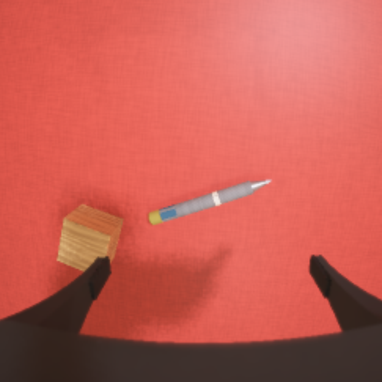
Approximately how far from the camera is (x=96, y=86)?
225 mm

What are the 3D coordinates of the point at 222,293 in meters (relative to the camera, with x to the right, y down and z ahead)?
(0.026, 0.088, 0.263)

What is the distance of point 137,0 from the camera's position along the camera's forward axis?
0.206 m

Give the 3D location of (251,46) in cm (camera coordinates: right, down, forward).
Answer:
(4.3, -10.5, 21.1)

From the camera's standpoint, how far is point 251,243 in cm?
24.9

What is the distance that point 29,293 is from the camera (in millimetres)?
278

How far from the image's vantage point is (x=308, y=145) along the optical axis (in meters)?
0.227

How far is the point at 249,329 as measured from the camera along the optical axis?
272 millimetres

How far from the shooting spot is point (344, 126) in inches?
8.72

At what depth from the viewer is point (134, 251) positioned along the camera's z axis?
0.842 ft

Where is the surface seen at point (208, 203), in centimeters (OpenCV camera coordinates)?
(1.3, 0.9, 23.2)

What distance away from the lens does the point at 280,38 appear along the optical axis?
0.208 m

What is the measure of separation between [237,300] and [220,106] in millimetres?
165
